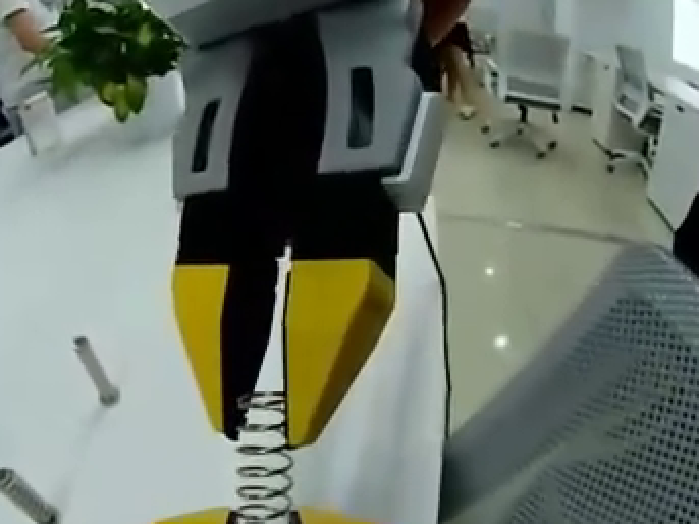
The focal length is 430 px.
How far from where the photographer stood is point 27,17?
1.013 metres

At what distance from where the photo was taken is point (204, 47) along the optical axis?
0.132m

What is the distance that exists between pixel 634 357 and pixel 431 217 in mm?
334

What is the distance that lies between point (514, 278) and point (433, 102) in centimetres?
176.8

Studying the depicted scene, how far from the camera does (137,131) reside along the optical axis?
0.744m

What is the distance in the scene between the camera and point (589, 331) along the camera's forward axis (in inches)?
6.78

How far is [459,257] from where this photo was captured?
184.9cm

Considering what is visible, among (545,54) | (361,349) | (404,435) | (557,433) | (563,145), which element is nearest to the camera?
(361,349)

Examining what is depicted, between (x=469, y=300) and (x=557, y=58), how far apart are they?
2.137 m

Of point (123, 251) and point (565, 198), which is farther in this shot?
point (565, 198)

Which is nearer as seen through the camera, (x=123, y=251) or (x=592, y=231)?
(x=123, y=251)

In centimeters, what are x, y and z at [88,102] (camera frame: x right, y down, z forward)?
(-89.6, -60.6, 126.6)

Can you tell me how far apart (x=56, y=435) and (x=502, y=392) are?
0.965ft

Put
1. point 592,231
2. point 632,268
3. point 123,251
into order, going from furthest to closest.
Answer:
1. point 592,231
2. point 123,251
3. point 632,268

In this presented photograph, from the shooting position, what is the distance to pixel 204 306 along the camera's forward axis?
0.109 meters

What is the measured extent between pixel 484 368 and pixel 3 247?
1342 millimetres

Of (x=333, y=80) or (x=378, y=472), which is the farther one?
(x=378, y=472)

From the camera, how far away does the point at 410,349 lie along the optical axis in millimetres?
312

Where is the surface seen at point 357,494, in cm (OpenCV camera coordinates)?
(0.9, 12.9, 21.8)

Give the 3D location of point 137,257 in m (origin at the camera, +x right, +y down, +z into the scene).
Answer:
(-0.221, -0.008, 0.414)

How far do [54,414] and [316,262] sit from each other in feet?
0.906

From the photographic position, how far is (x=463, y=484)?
227mm

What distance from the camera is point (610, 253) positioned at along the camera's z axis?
1908mm
